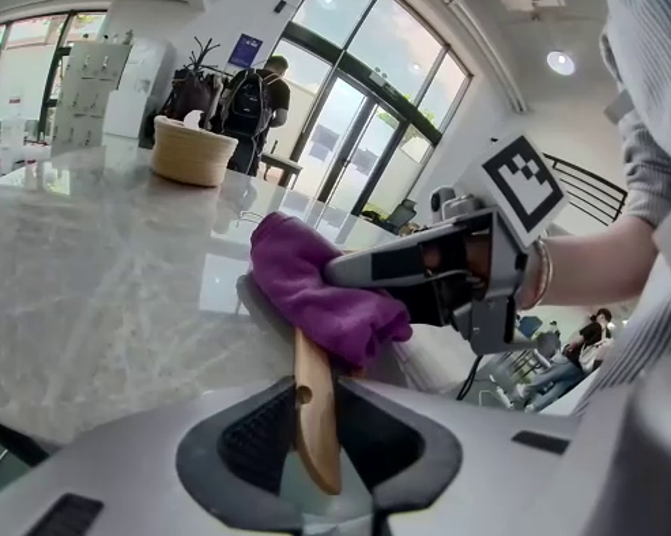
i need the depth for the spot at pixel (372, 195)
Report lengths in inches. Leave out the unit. 164.0
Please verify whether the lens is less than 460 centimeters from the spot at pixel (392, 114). Yep.
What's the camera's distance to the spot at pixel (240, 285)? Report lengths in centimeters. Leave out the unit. 16.2
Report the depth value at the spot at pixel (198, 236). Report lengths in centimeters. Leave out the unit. 18.8
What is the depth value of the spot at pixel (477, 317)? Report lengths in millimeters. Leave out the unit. 138
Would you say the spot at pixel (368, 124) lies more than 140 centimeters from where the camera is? Yep.
